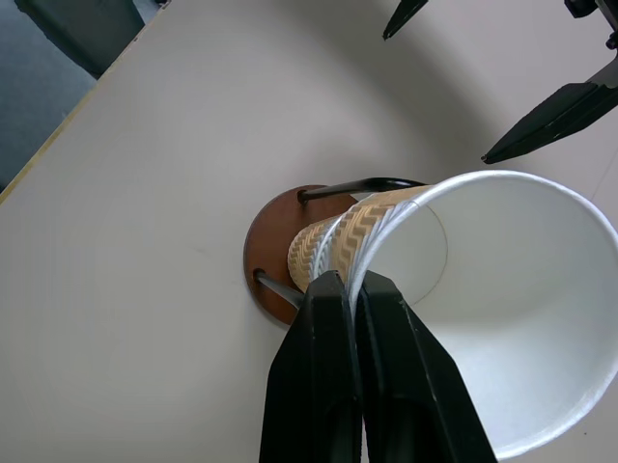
What's the camera depth reading for point (266, 25)?
1: 9.3cm
2: 5.5cm
3: 27.3cm
4: 16.0cm
3

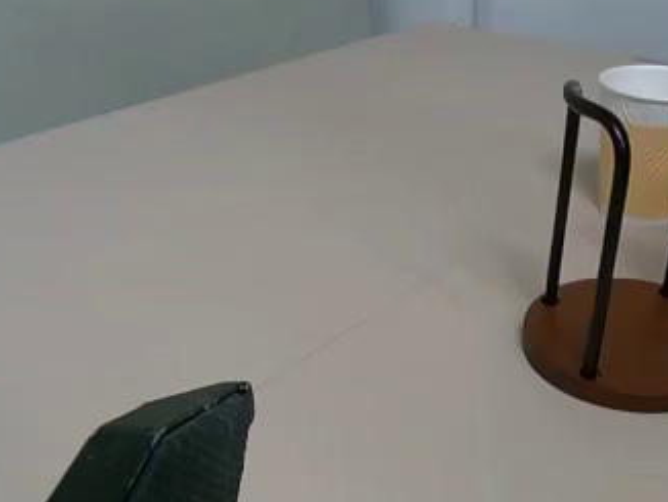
What's the camera depth reading for point (552, 257)?
1: 76.2cm
2: 39.3cm
2

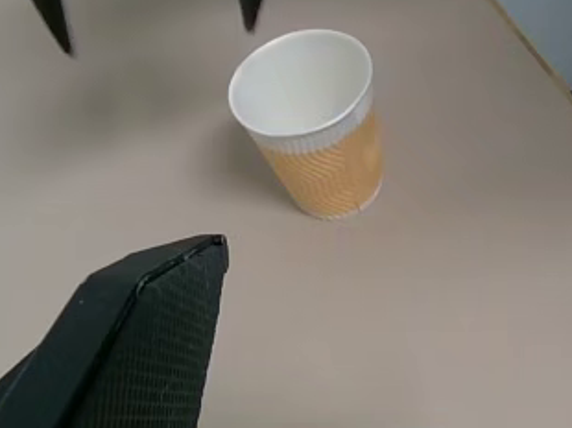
What's the camera depth reading for point (436, 189)?
1: 12.2cm
2: 26.2cm
3: 17.9cm
4: 38.4cm
4

